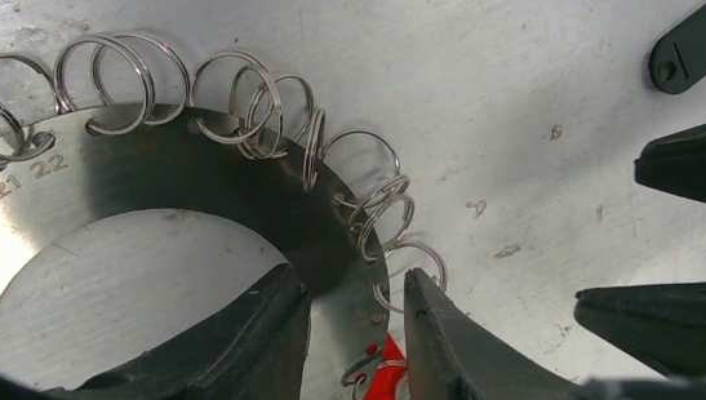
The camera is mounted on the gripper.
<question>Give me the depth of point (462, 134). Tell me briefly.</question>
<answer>About 175 millimeters from the camera.</answer>
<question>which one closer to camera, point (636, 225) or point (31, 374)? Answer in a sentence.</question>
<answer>Point (31, 374) is the nearer one.</answer>
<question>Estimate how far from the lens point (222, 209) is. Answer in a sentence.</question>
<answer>Its depth is about 153 millimeters.</answer>
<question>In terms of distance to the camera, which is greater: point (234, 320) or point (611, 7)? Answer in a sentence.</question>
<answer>I think point (611, 7).</answer>
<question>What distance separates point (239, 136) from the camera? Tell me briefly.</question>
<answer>Depth: 148 millimeters.</answer>
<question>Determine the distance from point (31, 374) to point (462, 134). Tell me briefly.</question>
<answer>About 140 millimeters, straight-line.</answer>
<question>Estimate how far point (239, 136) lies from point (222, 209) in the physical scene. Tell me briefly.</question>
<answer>Around 21 millimeters.</answer>
